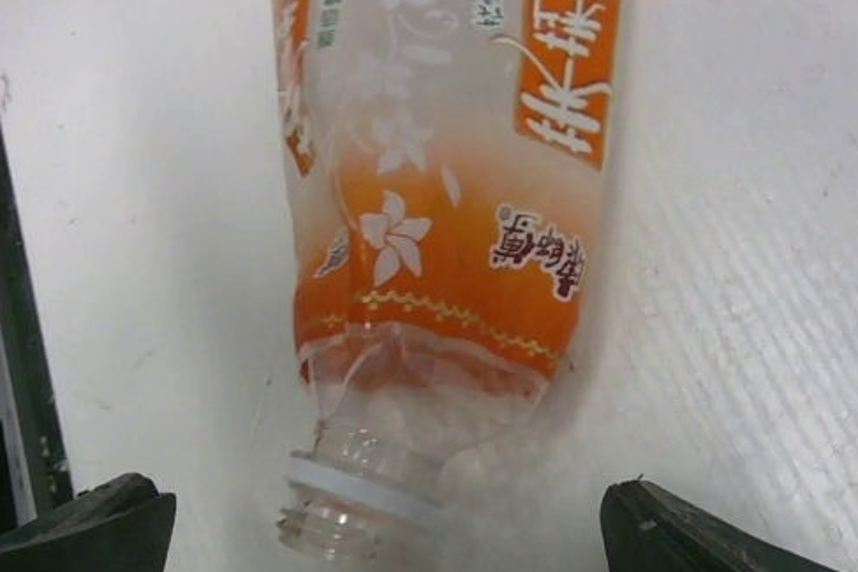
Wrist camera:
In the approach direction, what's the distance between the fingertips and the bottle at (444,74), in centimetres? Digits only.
5.4
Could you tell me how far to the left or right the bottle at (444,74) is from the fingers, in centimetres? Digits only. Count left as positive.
-1.1
